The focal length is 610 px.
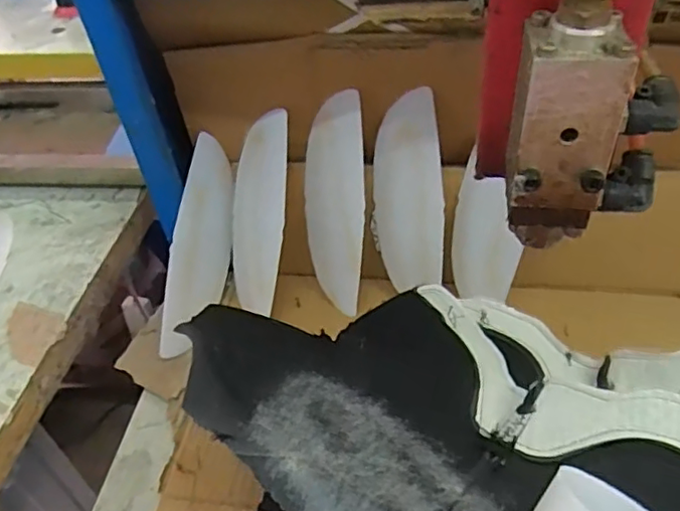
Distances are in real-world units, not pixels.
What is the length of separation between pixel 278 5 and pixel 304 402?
326 mm

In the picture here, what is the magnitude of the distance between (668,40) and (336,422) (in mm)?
403

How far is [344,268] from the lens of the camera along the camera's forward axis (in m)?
0.615

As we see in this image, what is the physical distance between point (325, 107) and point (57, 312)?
33.1 cm

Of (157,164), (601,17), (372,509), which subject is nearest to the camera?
(601,17)

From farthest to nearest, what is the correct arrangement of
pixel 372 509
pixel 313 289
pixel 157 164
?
pixel 313 289
pixel 157 164
pixel 372 509

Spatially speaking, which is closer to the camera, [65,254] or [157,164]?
[157,164]

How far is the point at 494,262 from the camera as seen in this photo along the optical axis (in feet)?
1.919

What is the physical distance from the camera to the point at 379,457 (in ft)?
1.100

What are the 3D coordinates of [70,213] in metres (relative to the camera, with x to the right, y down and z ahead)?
(-0.318, -0.049, 0.723)

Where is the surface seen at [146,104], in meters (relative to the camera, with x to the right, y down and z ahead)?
(-0.171, -0.134, 0.540)

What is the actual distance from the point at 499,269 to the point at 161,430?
0.350m

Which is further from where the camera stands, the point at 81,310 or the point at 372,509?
the point at 81,310

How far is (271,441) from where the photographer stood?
334 millimetres

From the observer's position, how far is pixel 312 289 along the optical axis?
0.654 m

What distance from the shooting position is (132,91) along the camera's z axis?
1.712ft

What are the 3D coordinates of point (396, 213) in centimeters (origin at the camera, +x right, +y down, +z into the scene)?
(5.6, -4.1, 60.7)

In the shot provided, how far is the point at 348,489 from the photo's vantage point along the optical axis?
12.56 inches

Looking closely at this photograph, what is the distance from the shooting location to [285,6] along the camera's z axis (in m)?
0.500

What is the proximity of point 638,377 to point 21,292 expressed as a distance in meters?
0.575

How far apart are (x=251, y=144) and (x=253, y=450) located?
35.3 cm

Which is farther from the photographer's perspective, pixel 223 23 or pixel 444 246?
pixel 444 246

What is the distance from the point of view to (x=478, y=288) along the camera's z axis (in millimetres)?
598
